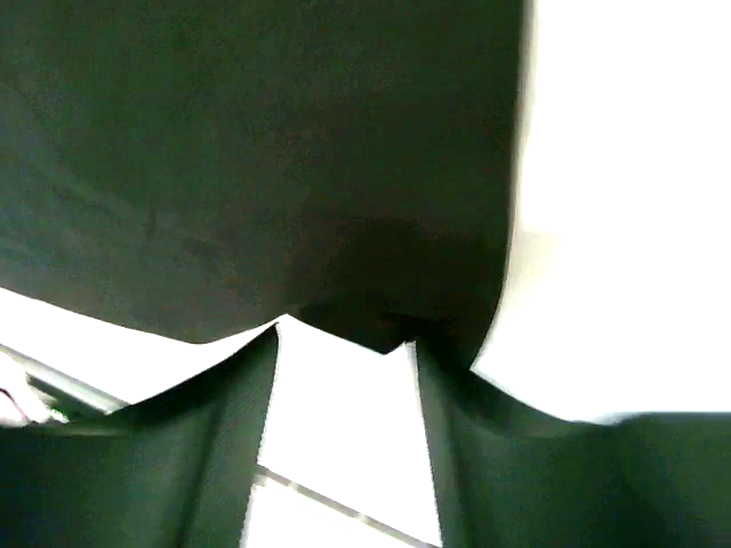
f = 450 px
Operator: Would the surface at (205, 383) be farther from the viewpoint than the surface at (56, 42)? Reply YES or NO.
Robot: NO
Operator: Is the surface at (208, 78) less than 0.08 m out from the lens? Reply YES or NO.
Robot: NO
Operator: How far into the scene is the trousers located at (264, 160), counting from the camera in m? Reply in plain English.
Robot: The trousers located at (264, 160) sits 0.13 m from the camera.
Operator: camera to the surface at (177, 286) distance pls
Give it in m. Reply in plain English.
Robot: The surface at (177, 286) appears at a camera distance of 0.21 m.
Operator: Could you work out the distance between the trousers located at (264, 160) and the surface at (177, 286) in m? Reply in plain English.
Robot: The trousers located at (264, 160) and the surface at (177, 286) are 0.10 m apart.
